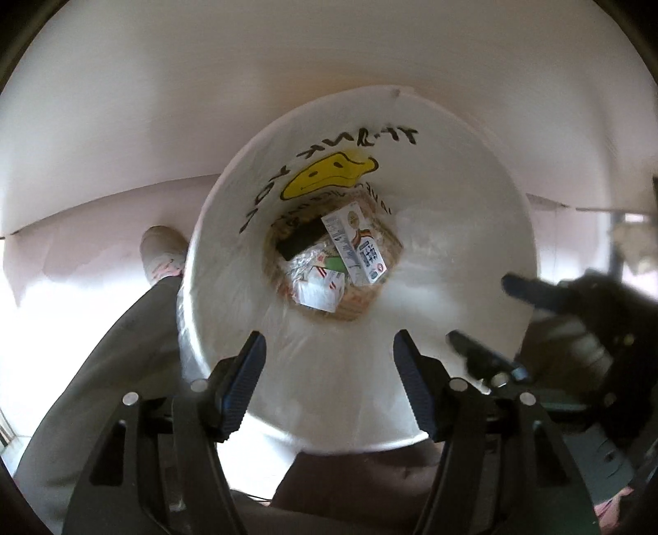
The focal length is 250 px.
[request] Which one is closer up, the white milk carton at pixel (x=356, y=248) or the spot at (x=434, y=334)?
[reply] The spot at (x=434, y=334).
[request] How far back from the lens is the spot at (x=262, y=215)? Measure in m.
[reply] 0.239 metres.
[request] What's the 3D distance the white milk carton at pixel (x=356, y=248) to the white plastic smiley-printed trash bag at pixel (x=452, y=231)? Measure in m.
[reply] 0.152 metres.
[request] How far do you reckon the spot at (x=256, y=347) is from the spot at (x=295, y=84)? Measure in m.
[reply] 0.152 metres.
